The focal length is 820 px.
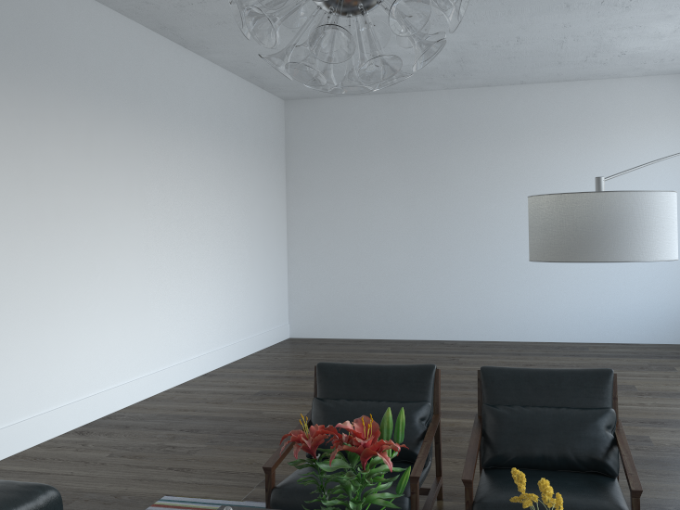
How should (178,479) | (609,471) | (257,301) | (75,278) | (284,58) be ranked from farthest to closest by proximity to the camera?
(257,301)
(75,278)
(178,479)
(609,471)
(284,58)

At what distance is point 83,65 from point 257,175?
4028 mm

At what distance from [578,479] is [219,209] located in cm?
582

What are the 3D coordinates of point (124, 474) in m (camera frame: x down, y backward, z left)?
(1.27, -4.75, 1.25)

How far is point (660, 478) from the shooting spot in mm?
4616

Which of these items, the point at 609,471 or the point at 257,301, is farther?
the point at 257,301

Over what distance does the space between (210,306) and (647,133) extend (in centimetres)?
565

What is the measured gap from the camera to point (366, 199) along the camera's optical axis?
35.7 ft

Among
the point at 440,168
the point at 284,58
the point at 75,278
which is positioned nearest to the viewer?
the point at 284,58

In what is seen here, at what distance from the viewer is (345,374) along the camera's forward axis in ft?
14.0

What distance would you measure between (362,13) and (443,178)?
8.97m

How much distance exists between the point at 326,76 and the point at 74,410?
4686mm

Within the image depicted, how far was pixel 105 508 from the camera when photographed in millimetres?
4147

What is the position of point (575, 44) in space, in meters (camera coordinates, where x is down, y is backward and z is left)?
(-2.10, -8.27, -2.35)

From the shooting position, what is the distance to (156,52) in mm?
7272

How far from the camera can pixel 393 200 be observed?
10.8 metres

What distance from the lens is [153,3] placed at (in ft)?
20.9

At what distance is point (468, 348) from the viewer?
32.6ft

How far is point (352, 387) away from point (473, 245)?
6.59 metres

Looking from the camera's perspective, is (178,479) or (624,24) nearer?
(178,479)

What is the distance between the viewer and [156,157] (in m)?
7.26

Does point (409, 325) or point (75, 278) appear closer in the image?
point (75, 278)

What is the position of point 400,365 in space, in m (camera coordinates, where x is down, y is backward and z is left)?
(0.57, -4.25, -0.31)
